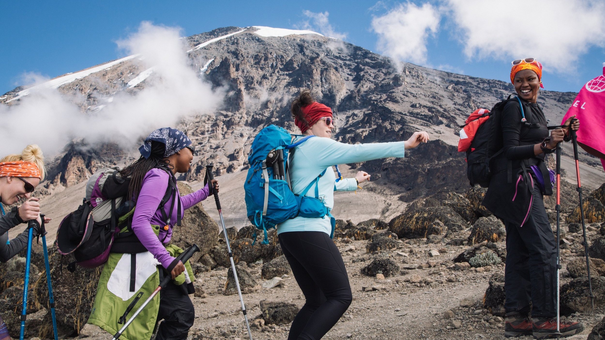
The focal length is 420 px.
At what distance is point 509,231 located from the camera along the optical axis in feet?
10.8

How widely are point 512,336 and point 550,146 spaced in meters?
1.44

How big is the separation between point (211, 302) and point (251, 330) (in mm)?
2178

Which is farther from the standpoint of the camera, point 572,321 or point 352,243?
point 352,243

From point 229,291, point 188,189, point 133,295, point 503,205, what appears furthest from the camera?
point 188,189

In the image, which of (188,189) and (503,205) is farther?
(188,189)

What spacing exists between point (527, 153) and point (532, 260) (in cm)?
78

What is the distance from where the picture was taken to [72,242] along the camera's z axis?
2.61 meters

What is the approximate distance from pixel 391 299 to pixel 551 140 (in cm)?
301

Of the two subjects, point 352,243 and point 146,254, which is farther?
point 352,243

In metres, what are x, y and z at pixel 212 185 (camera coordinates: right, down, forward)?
(-0.78, 0.14, 3.60)

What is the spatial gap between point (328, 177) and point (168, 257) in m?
1.14

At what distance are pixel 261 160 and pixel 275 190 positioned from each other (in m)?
0.24

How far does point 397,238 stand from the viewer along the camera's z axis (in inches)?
401

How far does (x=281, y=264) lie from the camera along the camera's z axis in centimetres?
785

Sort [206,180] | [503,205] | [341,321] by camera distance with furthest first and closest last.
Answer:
1. [341,321]
2. [206,180]
3. [503,205]

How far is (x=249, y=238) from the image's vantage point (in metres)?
11.6

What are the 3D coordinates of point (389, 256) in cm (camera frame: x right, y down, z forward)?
(156, 156, 749)

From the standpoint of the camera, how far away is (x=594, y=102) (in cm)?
373

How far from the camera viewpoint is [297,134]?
9.34 feet

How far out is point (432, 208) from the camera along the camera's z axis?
1195 cm

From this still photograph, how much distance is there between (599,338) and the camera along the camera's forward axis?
2.51 metres

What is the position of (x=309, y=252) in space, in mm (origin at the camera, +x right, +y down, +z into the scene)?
(45, 506, 2555)
